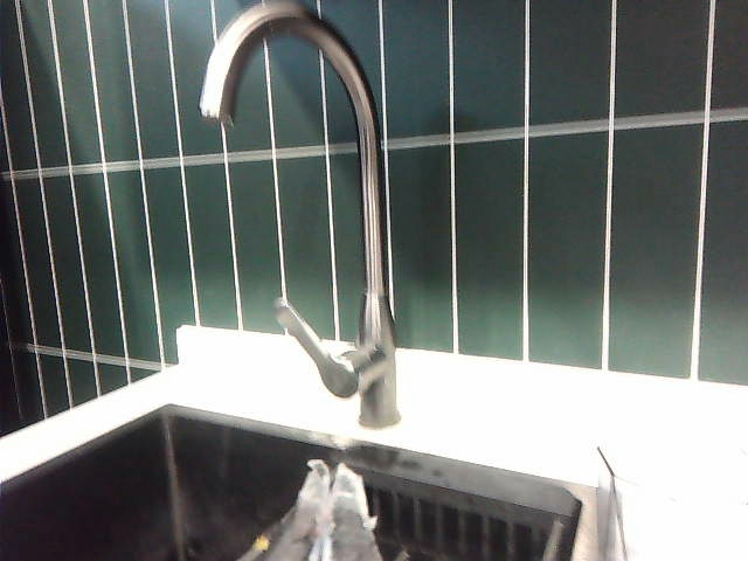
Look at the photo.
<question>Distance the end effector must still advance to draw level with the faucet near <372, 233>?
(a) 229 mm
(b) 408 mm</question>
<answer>b</answer>
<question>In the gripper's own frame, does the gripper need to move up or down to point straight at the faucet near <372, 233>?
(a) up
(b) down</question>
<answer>b</answer>
